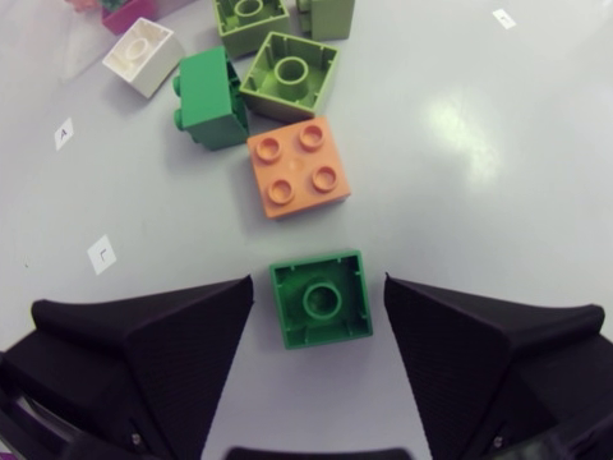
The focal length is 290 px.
[request] Tell me which of the white brick at (143,55) and the spot at (479,432) is more distant from the lens.
[reply] white brick at (143,55)
[request] How far away from the viewer does the orange brick at (299,168) sit in millimeters? Number only.
[reply] 102
[request] When you look at this photo, can you tell me which of the two, the dark green brick at (212,96) or the spot at (169,161), is positioned farther away from the camera that took it?
[reply] spot at (169,161)
[request] Distance of the green duplo brick at (321,298) from the lens in millimeters? Number only.
[reply] 108
[request] Is the gap between the camera and the light green brick at (289,74) smaller than 300 mm? (Y/N)
[reply] Y.
[request] In this photo, does the spot at (350,111) lie less than 300 mm from the point the shot was taken from? (Y/N)
[reply] Y.
[request] Find the distance between the spot at (68,219) and the camera. (in millimeters) Number only.
[reply] 125
